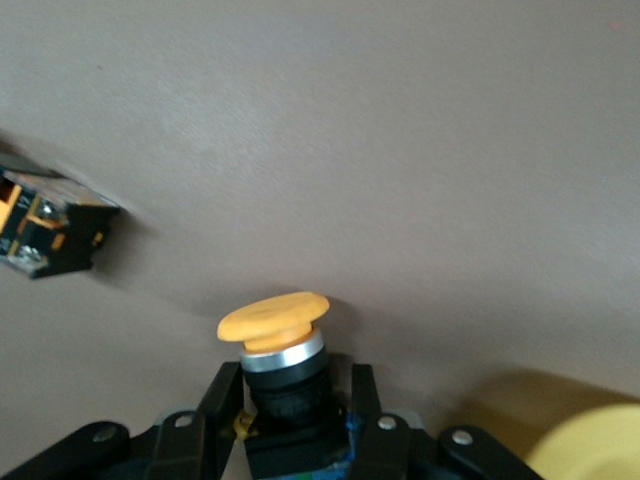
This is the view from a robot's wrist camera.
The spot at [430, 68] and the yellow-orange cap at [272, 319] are 11.0 centimetres apart.
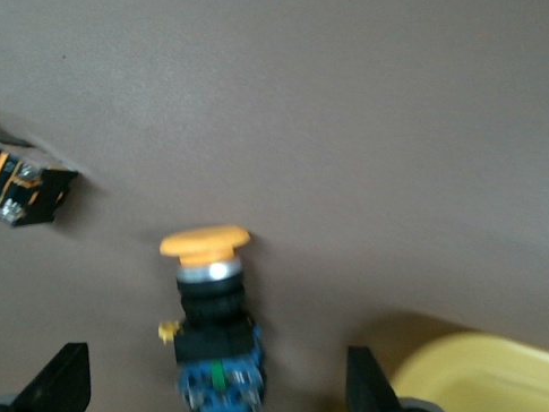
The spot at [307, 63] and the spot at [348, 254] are 9.1 centimetres apart.
